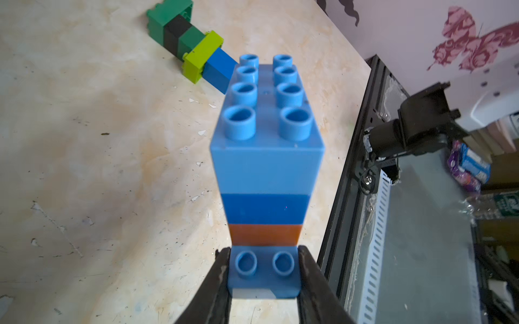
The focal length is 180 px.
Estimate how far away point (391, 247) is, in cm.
34.3
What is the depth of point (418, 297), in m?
0.341
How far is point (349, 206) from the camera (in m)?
0.326
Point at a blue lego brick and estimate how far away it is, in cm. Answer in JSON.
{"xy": [263, 281], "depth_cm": 7.5}
